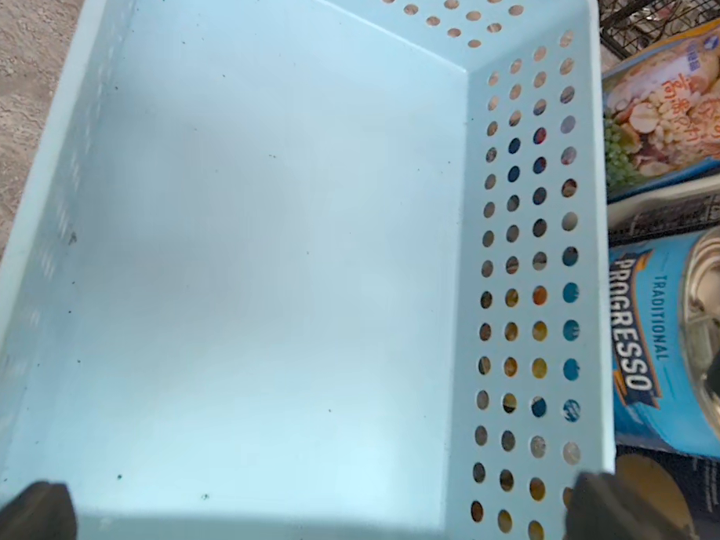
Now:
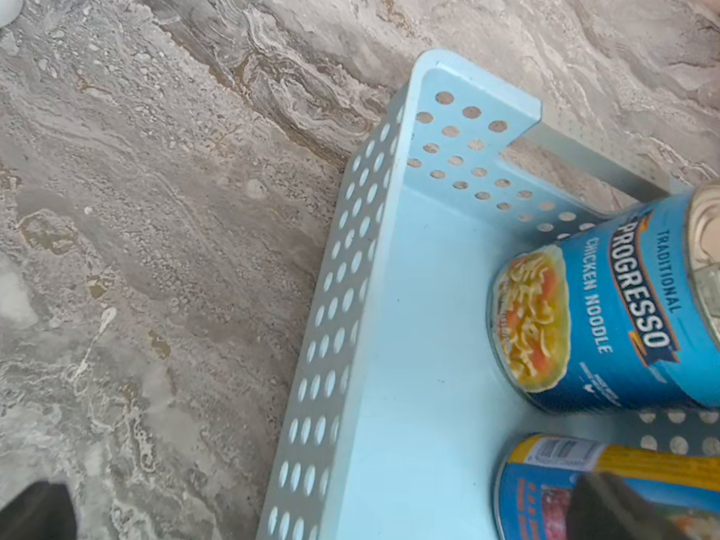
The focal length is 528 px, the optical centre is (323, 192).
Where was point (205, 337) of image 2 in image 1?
out of view
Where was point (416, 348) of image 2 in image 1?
[243, 105]
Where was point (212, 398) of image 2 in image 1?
out of view
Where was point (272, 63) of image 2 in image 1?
out of view
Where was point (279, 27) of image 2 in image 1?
out of view
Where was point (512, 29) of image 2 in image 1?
out of view
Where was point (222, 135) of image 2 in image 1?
out of view
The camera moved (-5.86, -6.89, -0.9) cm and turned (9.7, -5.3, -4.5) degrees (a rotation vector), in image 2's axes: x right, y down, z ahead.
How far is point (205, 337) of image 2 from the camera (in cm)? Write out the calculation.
Same point in image 1: out of view, so can't triangulate
Depth by eye ≈ 22.6 cm
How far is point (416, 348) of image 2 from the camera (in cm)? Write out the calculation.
Same point in image 1: (243, 105)
Lens distortion: small, but non-square pixels can throw off triangulation
Depth by eye ≈ 25.9 cm
